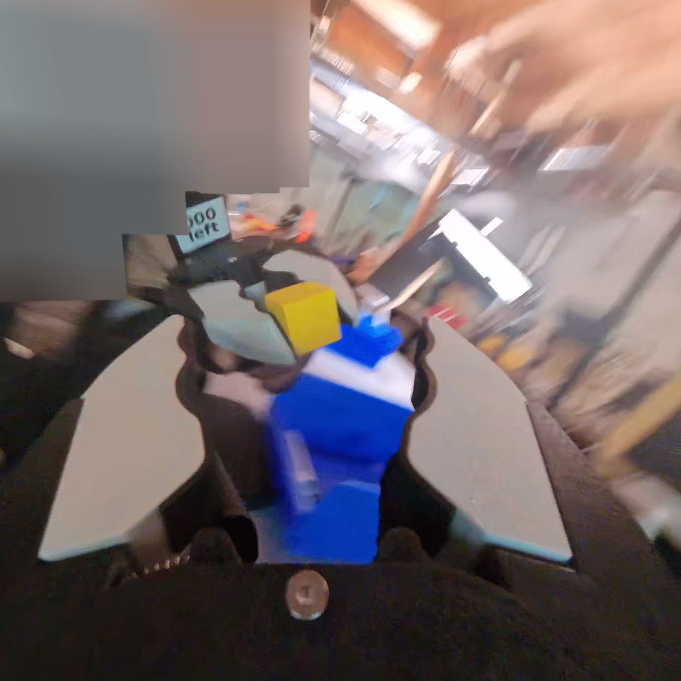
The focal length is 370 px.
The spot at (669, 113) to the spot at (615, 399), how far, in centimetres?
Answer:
About 263.2 centimetres.
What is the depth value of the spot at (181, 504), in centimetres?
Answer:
About 6.4 centimetres.
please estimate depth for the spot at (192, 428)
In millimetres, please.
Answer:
About 77 millimetres.
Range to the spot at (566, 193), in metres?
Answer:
About 4.991 metres.
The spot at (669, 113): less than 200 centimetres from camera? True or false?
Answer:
False.
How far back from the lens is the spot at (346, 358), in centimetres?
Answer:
About 108.3 centimetres.
